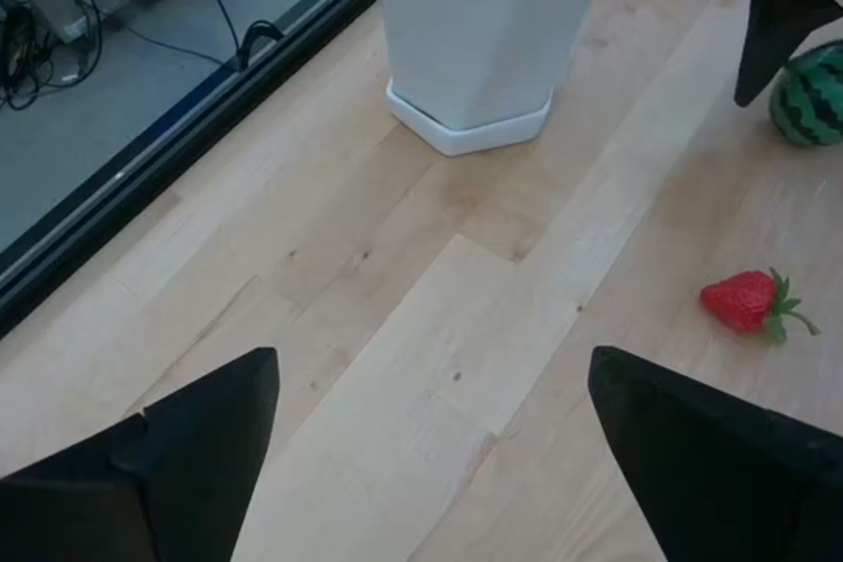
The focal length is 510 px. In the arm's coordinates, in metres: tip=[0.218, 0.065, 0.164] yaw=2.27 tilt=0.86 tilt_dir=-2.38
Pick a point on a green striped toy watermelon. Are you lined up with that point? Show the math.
Green striped toy watermelon: pixel (831, 92)
Going straight down, the gripper lands at: (440, 488)
Error right in the picture ~ 0.249 m
Error up in the picture ~ 0.215 m
Picture right, in the arm's axes = (cos(yaw), sin(yaw)) = (cos(2.27), sin(2.27)) = (-0.644, 0.765)
Picture up, in the arm's axes = (-sin(yaw), cos(yaw)) = (-0.765, -0.644)
Move = error right * picture right + error up * picture up = 0.249 * (-0.644, 0.765) + 0.215 * (-0.765, -0.644) = (-0.325, 0.052) m
New position = tip + move = (0.218, 0.065) + (-0.325, 0.052) = (-0.107, 0.117) m
Length of the move = sqrt((-0.325)**2 + 0.052**2) = 0.329 m
Lined up (within 0.02 m)? 0.329 >= 0.02, so no
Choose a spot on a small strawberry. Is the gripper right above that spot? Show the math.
Small strawberry: pixel (748, 302)
Going straight down, the gripper lands at: (440, 488)
Error right in the picture ~ 0.172 m
Error up in the picture ~ 0.088 m
Picture right, in the arm's axes = (cos(yaw), sin(yaw)) = (cos(2.27), sin(2.27)) = (-0.644, 0.765)
Picture up, in the arm's axes = (-sin(yaw), cos(yaw)) = (-0.765, -0.644)
Move = error right * picture right + error up * picture up = 0.172 * (-0.644, 0.765) + 0.088 * (-0.765, -0.644) = (-0.178, 0.075) m
New position = tip + move = (0.218, 0.065) + (-0.178, 0.075) = (0.040, 0.140) m
Length of the move = sqrt((-0.178)**2 + 0.075**2) = 0.193 m
Lined up (within 0.02 m)? 0.193 >= 0.02, so no
